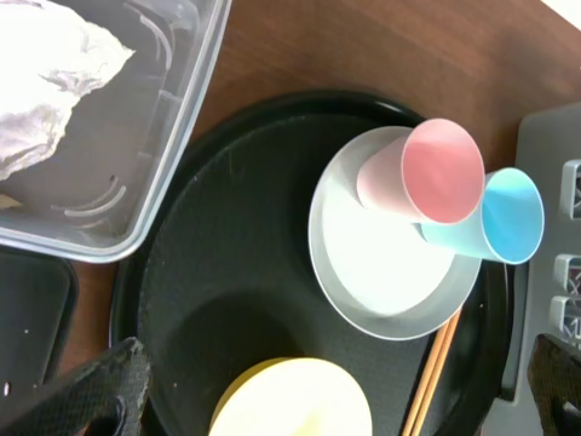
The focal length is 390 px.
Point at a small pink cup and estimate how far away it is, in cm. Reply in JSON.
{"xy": [420, 179], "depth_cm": 28.3}
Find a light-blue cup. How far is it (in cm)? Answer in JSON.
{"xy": [499, 235], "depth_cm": 33.3}
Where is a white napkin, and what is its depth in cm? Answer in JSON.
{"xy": [39, 56], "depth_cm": 22.4}
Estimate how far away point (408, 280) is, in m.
0.370
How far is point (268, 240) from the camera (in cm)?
31.3
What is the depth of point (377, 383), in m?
0.349
